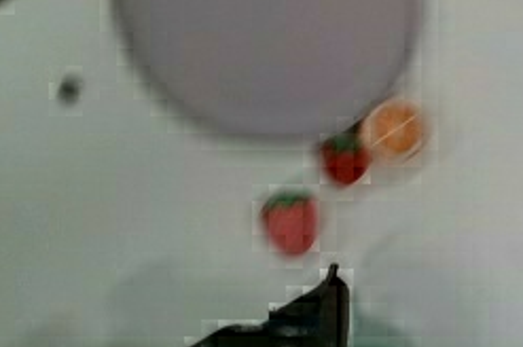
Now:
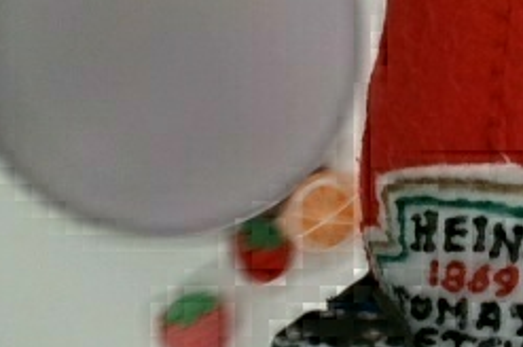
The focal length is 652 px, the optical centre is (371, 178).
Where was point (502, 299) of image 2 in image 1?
out of view
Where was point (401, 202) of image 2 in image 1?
moved
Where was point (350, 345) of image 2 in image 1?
on the gripper
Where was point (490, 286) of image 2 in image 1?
out of view
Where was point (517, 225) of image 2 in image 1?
out of view
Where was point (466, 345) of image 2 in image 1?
out of view
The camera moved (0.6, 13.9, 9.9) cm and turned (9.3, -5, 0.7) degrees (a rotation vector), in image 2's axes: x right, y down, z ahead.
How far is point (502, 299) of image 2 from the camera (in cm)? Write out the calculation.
In image 1: out of view, so can't triangulate
Depth ≈ 13.1 cm
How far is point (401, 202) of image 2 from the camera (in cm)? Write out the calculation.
In image 1: it moved, so can't triangulate
Depth ≈ 13.3 cm
